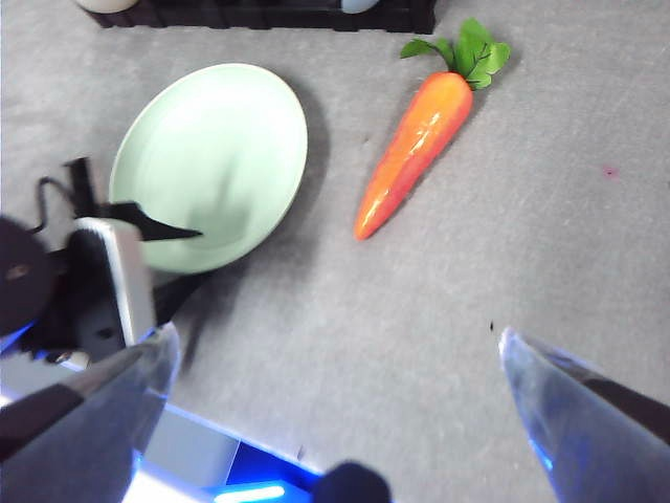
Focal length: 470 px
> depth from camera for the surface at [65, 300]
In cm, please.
27.1 centimeters, roughly.
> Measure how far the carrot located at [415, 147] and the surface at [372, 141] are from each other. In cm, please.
Close to 5.8 centimeters.
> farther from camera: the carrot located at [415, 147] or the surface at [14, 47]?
The surface at [14, 47] is the farther one.
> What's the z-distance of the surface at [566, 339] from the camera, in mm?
About 306 millimeters.
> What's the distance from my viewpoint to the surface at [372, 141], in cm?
Maybe 39.5 centimeters.
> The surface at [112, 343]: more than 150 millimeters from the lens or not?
yes
